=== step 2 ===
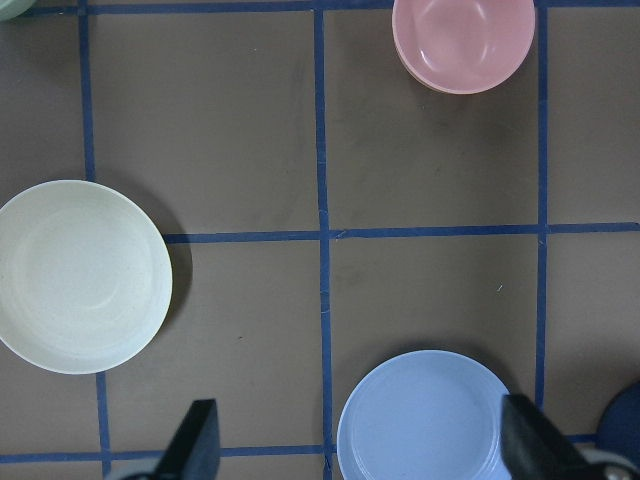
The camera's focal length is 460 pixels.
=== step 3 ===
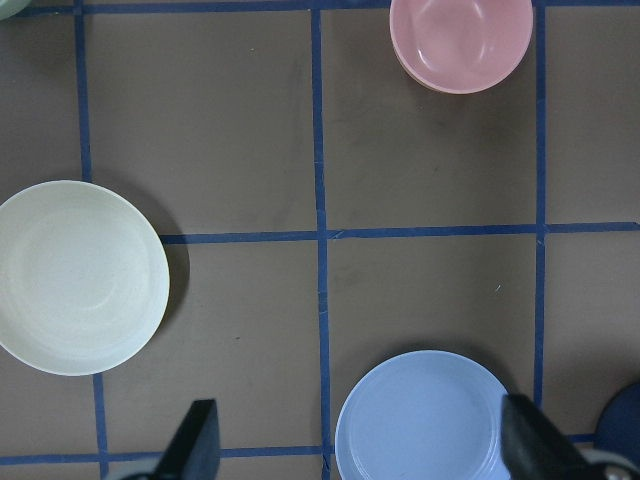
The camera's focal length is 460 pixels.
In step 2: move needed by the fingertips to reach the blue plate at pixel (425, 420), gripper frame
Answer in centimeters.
Right by 10.2 cm, down by 17.7 cm, forward by 34.3 cm.
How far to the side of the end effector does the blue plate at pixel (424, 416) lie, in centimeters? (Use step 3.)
Right by 10.1 cm.
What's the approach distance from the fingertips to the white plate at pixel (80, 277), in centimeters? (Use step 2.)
~33.4 cm.
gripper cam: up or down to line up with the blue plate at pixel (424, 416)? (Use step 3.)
Down.
